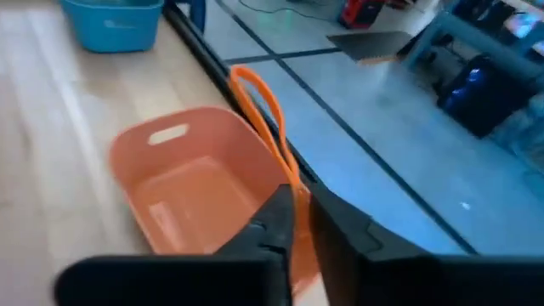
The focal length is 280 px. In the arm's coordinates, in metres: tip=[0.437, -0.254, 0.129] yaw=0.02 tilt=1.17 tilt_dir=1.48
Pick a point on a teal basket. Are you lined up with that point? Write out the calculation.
Teal basket: pixel (114, 24)
Going straight down, the gripper lands at: (237, 304)
Error right in the image ~ -0.171 m
Error up in the image ~ 0.246 m
Image right, in the arm's axes = (cos(yaw), sin(yaw)) = (cos(0.02), sin(0.02)) = (1.000, 0.020)
Image up, in the arm's axes = (-sin(yaw), cos(yaw)) = (-0.020, 1.000)
Move = error right * image right + error up * image up = -0.171 * (1.000, 0.020) + 0.246 * (-0.020, 1.000) = (-0.176, 0.243) m
Goal = tip + move = (0.437, -0.254) + (-0.176, 0.243) = (0.261, -0.011) m
Distance to move = sqrt((-0.176)**2 + 0.243**2) = 0.300 m
Lined up (within 0.02 m)? 0.300 >= 0.02, so no
